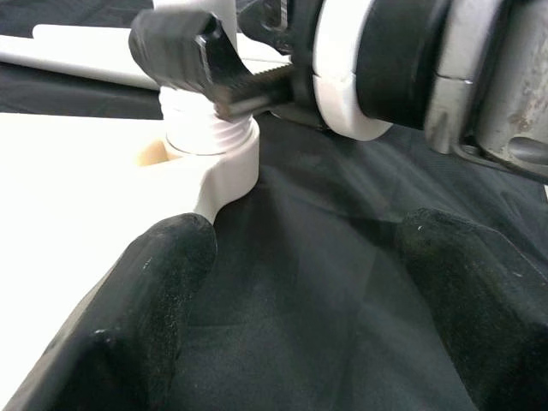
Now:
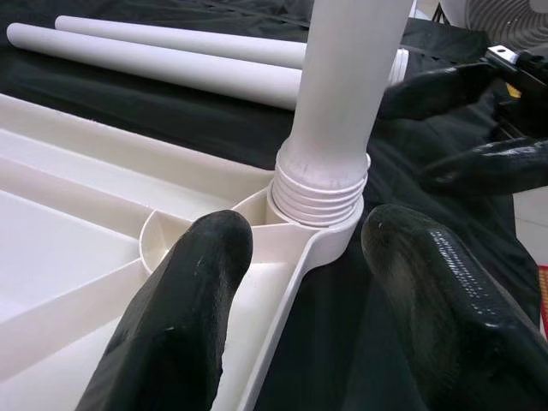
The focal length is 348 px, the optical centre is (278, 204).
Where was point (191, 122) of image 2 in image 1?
hidden
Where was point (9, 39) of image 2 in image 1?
out of view
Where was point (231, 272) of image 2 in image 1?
on the gripper
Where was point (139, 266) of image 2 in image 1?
hidden
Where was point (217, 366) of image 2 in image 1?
on the gripper
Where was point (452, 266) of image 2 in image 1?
on the gripper
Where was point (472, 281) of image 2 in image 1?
on the gripper
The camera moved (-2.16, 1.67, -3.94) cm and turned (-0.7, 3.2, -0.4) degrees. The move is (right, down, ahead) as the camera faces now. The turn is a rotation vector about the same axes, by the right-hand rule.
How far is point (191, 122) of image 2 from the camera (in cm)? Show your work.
Same point in image 1: hidden, so can't triangulate
Depth by eye ≈ 26.9 cm
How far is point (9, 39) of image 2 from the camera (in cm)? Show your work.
Same point in image 1: out of view, so can't triangulate
Depth by eye ≈ 31.1 cm
